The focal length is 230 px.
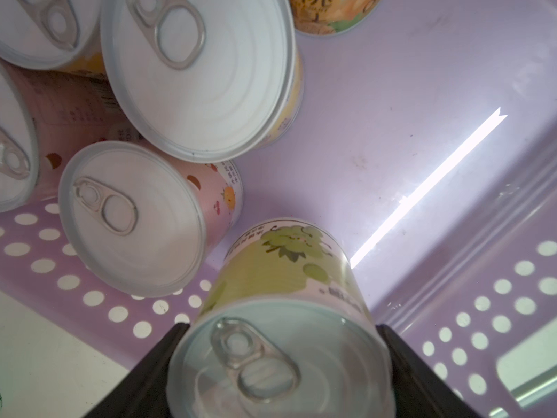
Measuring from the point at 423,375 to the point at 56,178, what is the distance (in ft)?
0.56

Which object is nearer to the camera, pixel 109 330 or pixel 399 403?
pixel 399 403

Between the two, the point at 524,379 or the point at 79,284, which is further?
the point at 524,379

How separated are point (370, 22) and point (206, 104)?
0.10 meters

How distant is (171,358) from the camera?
0.08 meters

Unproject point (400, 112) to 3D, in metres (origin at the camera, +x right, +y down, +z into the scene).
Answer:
(0.072, -0.054, 0.136)

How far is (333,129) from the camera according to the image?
0.472ft

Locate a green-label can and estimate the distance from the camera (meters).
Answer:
(283,264), 0.086 meters

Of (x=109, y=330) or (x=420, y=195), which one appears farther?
(x=420, y=195)

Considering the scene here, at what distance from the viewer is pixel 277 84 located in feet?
0.28

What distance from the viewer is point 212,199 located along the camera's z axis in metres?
0.12

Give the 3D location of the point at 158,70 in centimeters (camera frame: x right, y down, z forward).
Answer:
(-4.7, -5.1, 9.1)

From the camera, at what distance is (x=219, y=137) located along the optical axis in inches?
3.77

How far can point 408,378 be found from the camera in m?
0.07

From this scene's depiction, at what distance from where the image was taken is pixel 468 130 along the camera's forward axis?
0.13 m

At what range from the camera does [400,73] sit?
0.13m

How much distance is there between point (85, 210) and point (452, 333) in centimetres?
22.5

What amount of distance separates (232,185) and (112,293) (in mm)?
87
